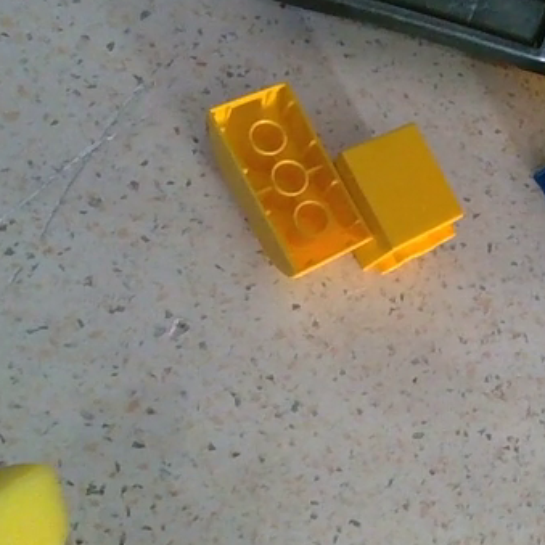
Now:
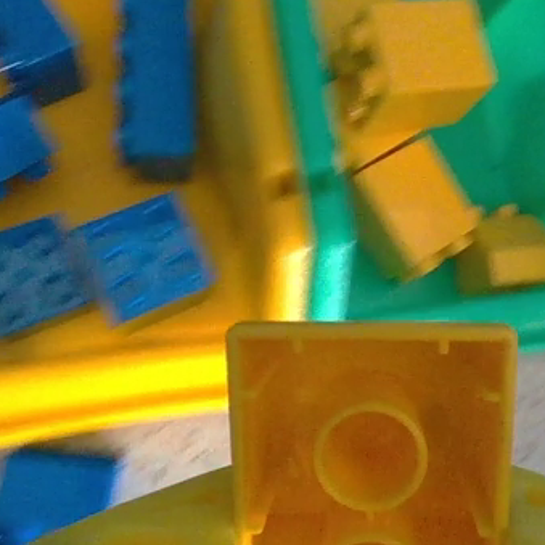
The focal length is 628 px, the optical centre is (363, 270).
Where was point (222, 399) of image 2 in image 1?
out of view
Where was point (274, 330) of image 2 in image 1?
moved
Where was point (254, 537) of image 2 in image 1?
moved
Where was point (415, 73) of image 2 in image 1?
out of view
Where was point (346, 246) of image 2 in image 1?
out of view
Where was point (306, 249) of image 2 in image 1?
out of view
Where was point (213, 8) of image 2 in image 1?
out of view
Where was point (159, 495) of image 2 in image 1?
on the gripper
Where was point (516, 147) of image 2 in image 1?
out of view
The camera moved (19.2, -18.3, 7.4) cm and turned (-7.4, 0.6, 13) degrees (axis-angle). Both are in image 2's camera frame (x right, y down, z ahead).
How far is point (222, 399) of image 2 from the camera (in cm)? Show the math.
Same point in image 1: out of view, so can't triangulate
Estimated depth ≈ 19.1 cm
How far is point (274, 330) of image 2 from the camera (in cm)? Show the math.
Same point in image 1: it moved, so can't triangulate
Estimated depth ≈ 6.8 cm
